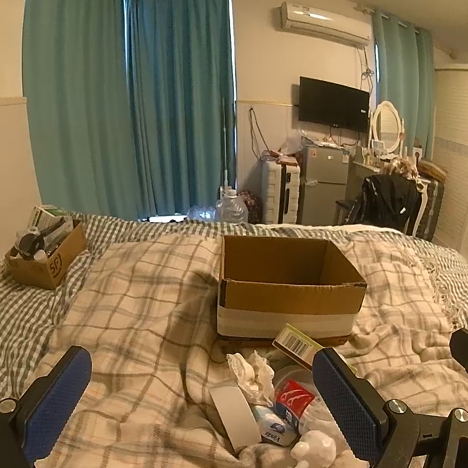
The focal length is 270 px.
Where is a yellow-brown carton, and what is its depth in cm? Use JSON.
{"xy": [296, 345], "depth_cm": 28.6}
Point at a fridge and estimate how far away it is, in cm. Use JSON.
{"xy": [325, 187], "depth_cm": 200.4}
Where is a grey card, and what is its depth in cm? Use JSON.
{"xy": [235, 415], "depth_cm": 23.5}
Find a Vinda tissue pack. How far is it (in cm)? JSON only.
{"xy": [272, 428], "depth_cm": 23.2}
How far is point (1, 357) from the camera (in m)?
0.41
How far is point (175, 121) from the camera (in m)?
2.18
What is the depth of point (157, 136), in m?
2.25
